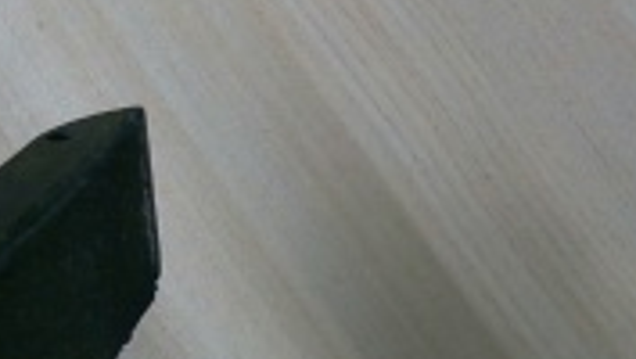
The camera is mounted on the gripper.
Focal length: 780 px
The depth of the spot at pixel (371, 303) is 0.146 m.
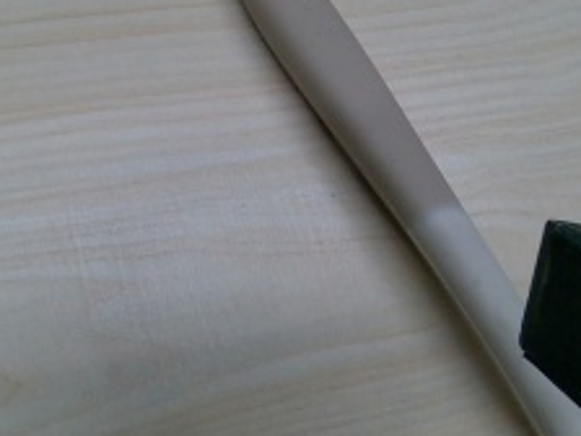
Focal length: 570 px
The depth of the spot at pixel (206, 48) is 0.189 m.
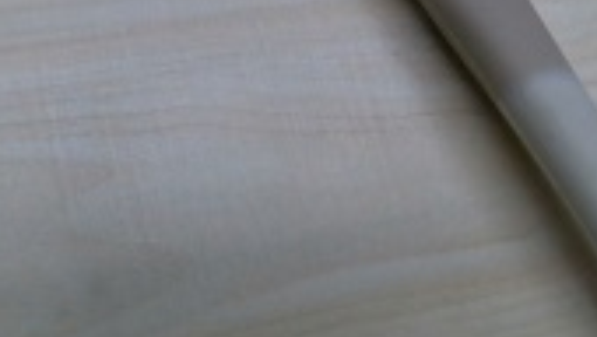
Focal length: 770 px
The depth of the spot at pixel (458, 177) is 0.166 m.
